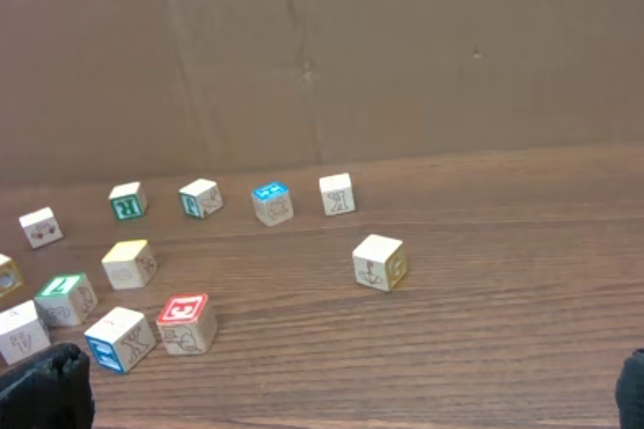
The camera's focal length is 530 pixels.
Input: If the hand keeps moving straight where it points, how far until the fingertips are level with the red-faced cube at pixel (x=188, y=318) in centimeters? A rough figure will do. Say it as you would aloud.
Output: twenty-two centimetres
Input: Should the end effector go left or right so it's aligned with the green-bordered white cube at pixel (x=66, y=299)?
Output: left
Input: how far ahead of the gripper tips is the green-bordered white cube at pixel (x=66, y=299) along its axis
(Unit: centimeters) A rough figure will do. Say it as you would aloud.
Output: twenty-seven centimetres
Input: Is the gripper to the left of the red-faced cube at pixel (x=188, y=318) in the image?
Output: no
